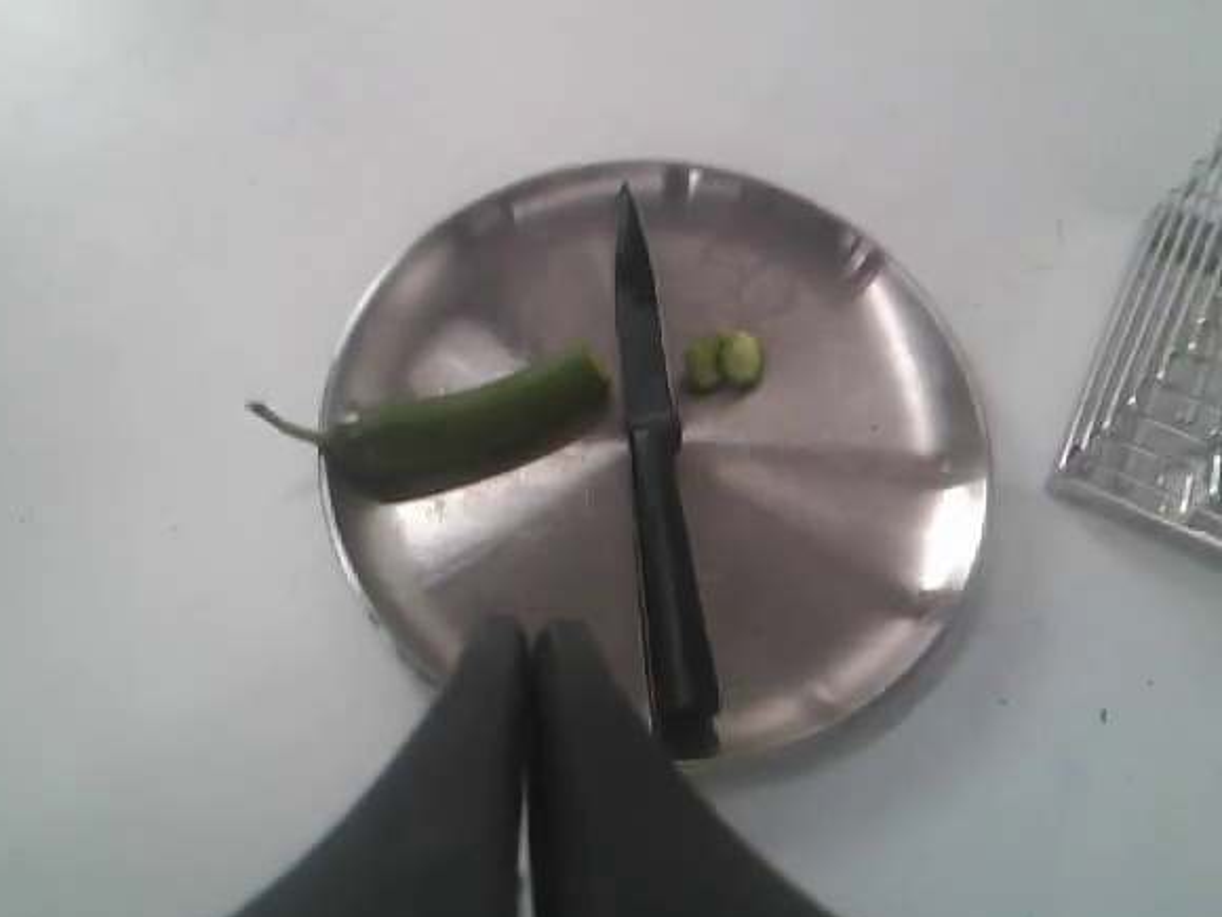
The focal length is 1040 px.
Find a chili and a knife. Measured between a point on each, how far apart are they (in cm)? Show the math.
Chili: at (464, 422), depth ≈ 42.0 cm
Knife: at (654, 506), depth ≈ 39.4 cm
Difference in the image plane ≈ 8.1 cm
Depth difference = 42.0 - 39.4 = 2.6 cm
Total distance = sqrt(difference in the image plane^2 + depth difference^2) = sqrt(8.1^2 + 2.6^2) = 8.5 cm
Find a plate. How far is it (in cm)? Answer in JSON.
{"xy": [885, 612], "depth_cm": 38.4}
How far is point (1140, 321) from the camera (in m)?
0.452
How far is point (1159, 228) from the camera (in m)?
0.476
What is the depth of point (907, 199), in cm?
48.9
